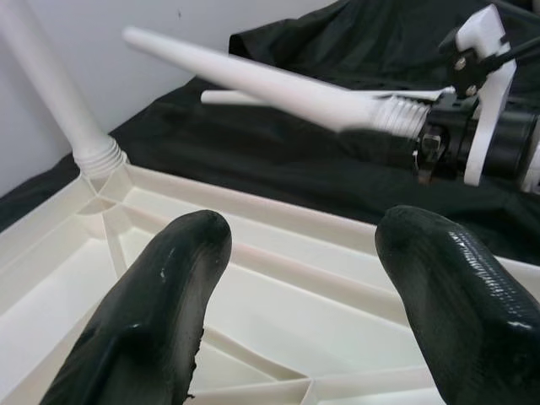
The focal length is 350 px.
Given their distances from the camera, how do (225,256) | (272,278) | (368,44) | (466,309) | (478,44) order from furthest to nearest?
(368,44) > (272,278) > (478,44) > (225,256) > (466,309)

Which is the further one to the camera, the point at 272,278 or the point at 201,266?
the point at 272,278

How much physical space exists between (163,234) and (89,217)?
345mm

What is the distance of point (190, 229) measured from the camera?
0.083 meters

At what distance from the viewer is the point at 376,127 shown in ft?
0.818

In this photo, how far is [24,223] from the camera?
0.333m

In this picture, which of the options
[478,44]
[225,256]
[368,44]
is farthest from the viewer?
[368,44]

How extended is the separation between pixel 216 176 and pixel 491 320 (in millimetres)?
407

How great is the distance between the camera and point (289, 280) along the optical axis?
0.268 m

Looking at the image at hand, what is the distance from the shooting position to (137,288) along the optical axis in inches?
2.43

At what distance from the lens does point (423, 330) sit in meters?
0.077

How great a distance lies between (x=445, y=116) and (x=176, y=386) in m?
0.227

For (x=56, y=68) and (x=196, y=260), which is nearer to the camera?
(x=196, y=260)

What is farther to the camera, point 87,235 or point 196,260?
point 87,235

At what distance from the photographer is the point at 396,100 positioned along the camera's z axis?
0.248m

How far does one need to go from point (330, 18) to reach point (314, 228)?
0.536m

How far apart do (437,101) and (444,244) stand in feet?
0.640

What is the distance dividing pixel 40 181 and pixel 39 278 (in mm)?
217

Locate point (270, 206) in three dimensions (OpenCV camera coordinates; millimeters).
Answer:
(-3, 5, 312)

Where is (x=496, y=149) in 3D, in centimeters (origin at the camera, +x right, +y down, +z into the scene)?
(14.0, -3.2, 21.5)

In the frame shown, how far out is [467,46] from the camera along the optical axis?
19.4 centimetres

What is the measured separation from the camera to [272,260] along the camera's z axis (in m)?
0.279

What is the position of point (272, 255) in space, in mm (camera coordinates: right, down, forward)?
(-1, 44, 280)
